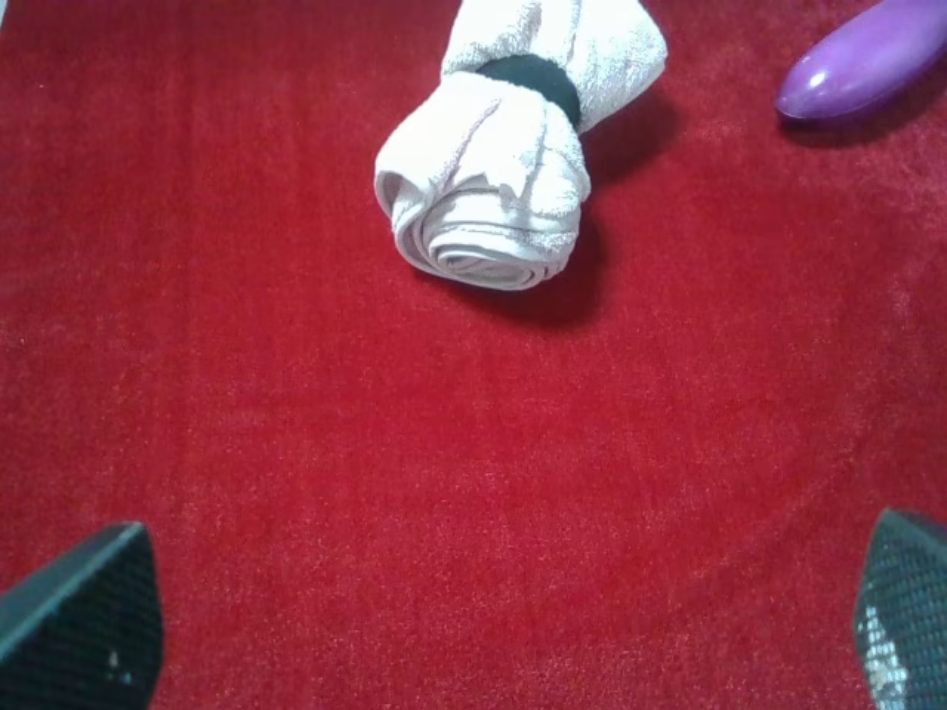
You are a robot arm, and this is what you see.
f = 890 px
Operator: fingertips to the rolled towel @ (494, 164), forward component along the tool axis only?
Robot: 10.2in
